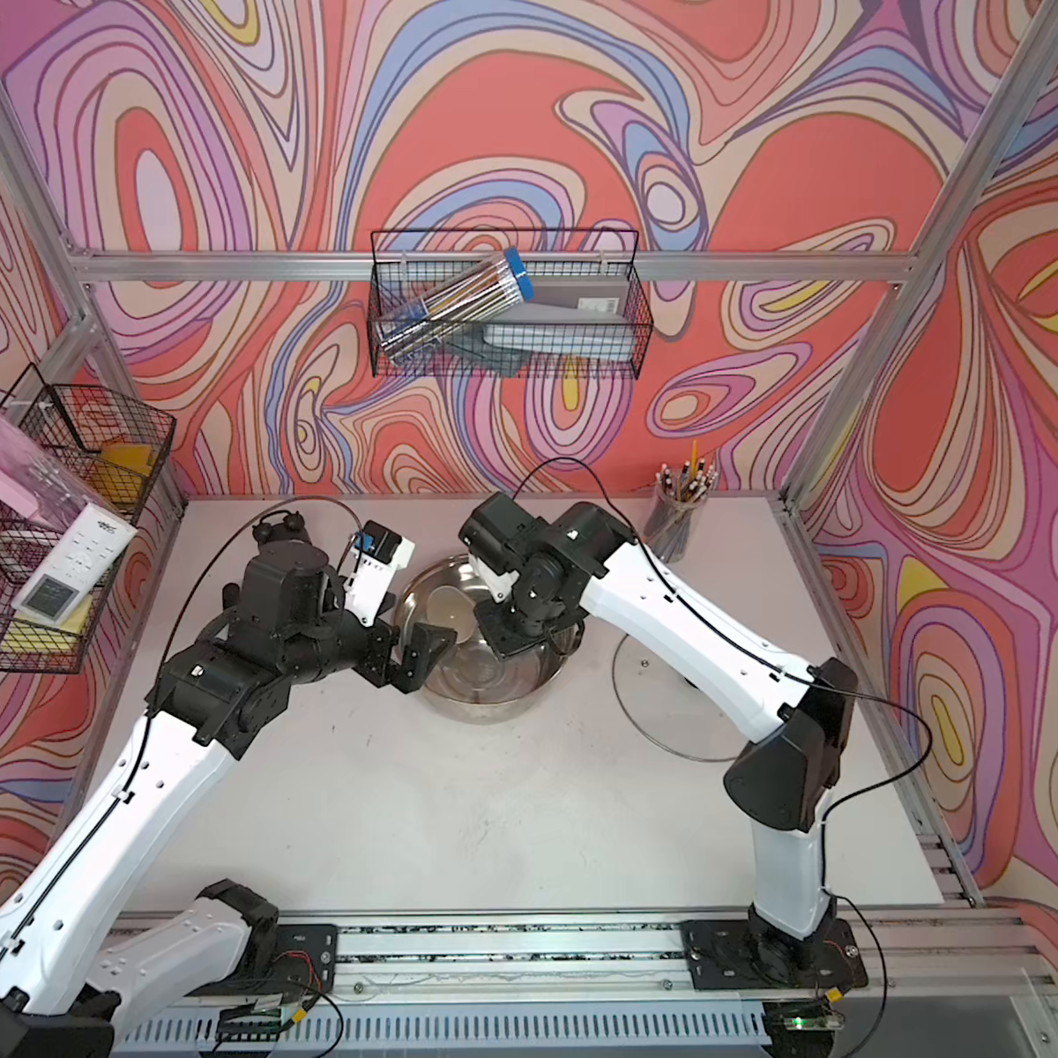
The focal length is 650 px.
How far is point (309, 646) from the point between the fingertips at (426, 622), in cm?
16.8
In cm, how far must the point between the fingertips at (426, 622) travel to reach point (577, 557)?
21.8
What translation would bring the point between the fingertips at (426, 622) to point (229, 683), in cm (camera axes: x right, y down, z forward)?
-13.5, 2.2, -22.2
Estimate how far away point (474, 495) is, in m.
1.268
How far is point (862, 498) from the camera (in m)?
1.067
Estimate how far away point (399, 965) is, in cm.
76.0
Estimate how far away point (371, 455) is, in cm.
119.2
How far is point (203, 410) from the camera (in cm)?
111.7
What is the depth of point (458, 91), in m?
0.778
